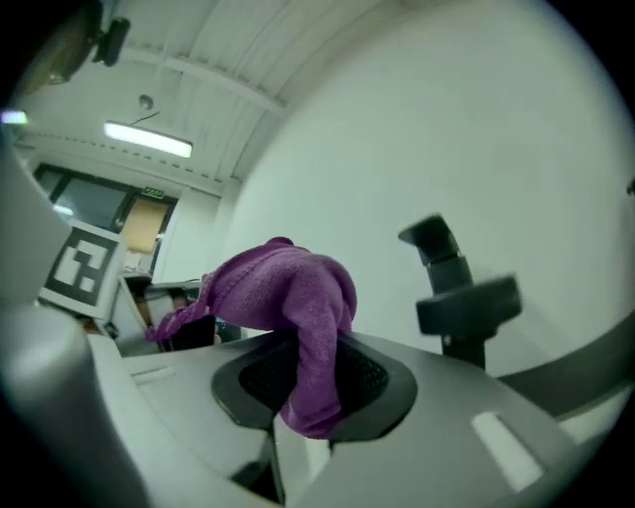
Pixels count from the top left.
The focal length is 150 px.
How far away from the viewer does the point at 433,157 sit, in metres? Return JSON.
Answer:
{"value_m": 0.199}
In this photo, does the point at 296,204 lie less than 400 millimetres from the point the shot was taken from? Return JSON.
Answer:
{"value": false}
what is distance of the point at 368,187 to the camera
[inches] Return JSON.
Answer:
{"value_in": 11.8}
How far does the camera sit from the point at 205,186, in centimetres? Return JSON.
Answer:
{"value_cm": 227.1}
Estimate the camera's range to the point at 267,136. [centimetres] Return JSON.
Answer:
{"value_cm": 163.0}
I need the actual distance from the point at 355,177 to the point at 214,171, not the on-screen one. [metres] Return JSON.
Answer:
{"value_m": 2.960}
